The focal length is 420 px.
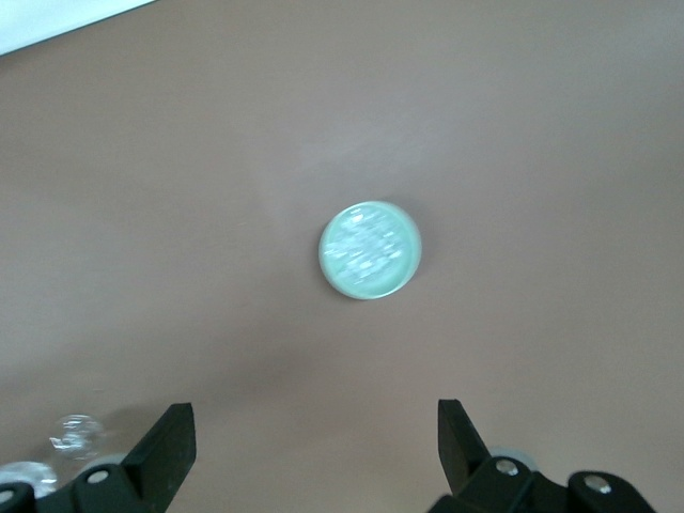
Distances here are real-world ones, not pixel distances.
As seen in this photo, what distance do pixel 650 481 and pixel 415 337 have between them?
1.612 feet

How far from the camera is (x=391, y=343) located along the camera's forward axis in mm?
643

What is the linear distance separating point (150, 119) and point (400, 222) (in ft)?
1.27

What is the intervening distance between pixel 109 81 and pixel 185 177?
0.549 feet

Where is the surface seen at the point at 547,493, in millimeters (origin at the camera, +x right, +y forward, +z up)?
(50, 100, -58)

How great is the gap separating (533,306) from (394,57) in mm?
437

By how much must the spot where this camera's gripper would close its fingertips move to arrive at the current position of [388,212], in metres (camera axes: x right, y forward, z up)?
(0.073, 0.422, 0.125)

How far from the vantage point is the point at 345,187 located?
61.5 cm

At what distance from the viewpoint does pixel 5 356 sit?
1.978ft

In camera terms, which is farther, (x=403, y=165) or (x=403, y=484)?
(x=403, y=484)

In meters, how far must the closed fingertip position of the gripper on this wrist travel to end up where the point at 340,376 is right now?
0.49

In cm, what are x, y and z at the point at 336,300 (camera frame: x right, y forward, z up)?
(-1.3, 63.0, -6.5)

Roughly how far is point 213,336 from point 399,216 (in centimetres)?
32.9

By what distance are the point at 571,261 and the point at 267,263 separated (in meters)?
0.47

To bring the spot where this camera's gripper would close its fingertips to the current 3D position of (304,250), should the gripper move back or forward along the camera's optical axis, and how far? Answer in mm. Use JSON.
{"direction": "forward", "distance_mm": 456}

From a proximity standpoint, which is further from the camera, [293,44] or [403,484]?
[403,484]

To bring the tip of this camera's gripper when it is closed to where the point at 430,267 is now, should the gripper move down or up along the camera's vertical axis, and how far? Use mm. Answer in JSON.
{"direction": "up", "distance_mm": 45}

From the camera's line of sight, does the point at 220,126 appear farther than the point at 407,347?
No

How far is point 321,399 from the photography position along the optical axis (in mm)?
644

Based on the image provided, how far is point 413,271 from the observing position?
1.913ft

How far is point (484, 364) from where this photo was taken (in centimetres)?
65.8

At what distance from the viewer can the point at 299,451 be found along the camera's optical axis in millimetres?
650

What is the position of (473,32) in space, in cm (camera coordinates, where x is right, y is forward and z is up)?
(19.1, 60.5, 33.3)

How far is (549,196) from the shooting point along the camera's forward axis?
2.093ft

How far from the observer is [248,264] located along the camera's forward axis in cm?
61.6
